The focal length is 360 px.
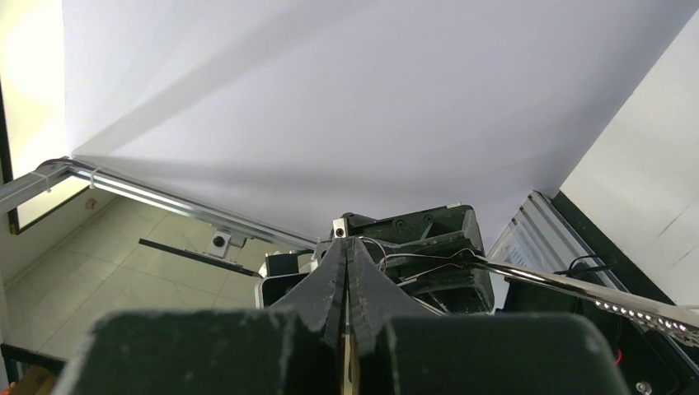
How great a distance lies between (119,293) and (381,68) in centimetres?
291.7

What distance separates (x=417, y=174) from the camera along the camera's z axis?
0.710 metres

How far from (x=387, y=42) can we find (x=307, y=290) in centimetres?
57.6

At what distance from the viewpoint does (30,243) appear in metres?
2.491

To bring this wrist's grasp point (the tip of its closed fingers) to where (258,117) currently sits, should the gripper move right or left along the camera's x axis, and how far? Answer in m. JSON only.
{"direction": "left", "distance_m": 0.172}

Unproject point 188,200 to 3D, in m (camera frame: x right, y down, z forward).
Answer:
(-0.353, 0.000, 0.772)

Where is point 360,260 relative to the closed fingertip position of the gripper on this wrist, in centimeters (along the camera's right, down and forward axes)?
(0.5, 0.1, -3.6)

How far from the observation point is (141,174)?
0.747 meters

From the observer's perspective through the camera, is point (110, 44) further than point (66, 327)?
No

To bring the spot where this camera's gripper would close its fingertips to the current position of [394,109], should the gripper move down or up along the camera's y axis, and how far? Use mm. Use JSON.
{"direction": "up", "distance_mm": 184}

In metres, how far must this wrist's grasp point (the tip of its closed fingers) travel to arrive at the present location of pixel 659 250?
0.470

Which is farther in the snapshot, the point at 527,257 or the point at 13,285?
the point at 13,285

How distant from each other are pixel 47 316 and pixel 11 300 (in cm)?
26.9

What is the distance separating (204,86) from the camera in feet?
2.123

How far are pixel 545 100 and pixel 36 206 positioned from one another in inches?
119.69

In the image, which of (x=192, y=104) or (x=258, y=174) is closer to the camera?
(x=192, y=104)

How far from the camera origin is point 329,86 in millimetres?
632

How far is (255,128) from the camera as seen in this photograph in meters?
0.683

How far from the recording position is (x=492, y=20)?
1.816ft

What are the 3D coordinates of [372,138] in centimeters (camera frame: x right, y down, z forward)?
(4.2, -11.8, 67.7)

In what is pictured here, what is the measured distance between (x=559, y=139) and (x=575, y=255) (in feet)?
0.737

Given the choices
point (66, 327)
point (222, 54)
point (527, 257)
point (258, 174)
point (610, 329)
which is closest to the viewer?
point (610, 329)

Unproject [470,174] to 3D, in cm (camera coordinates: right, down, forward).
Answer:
(23.8, -5.3, 70.3)

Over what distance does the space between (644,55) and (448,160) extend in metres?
0.342

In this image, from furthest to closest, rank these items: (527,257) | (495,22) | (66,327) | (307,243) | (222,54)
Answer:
(66,327) → (307,243) → (527,257) → (222,54) → (495,22)

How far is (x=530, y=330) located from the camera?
0.032 meters

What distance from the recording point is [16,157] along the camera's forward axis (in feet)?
6.717
